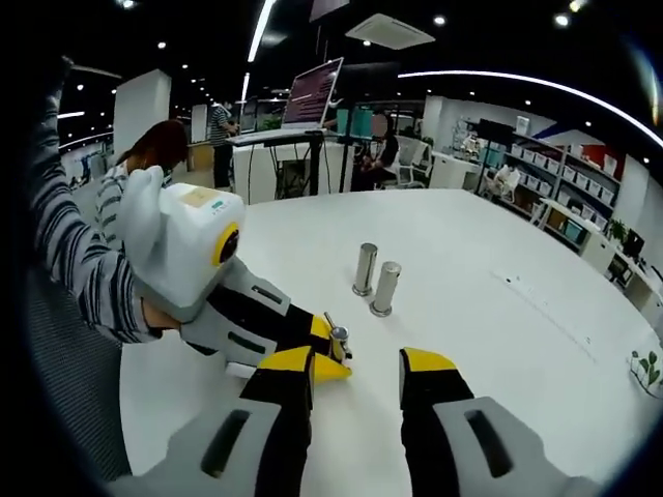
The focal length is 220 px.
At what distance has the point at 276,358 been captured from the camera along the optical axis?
0.090m

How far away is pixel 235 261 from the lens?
0.529 ft

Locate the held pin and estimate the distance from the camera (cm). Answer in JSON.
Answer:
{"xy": [339, 335], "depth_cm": 14.2}

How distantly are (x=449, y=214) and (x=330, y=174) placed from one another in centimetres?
157.0

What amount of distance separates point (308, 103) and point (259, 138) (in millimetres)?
249

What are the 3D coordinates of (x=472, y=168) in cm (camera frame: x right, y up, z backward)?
(205.9, 137.7, -292.9)

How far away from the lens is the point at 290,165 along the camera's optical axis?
2186 mm

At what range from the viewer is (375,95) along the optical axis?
1437 millimetres

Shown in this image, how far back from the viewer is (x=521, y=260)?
390mm

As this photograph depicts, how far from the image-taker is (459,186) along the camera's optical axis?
297.3 cm

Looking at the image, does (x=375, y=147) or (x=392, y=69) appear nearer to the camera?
(x=392, y=69)

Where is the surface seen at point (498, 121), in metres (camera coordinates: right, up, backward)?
(3.631, 3.123, -3.534)

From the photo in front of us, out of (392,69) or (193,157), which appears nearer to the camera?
(392,69)

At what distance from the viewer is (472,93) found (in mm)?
3615

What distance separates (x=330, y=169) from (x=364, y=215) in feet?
5.260

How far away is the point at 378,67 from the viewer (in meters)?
1.286

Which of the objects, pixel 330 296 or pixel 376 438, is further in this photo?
pixel 330 296

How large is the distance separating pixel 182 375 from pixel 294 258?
226 millimetres
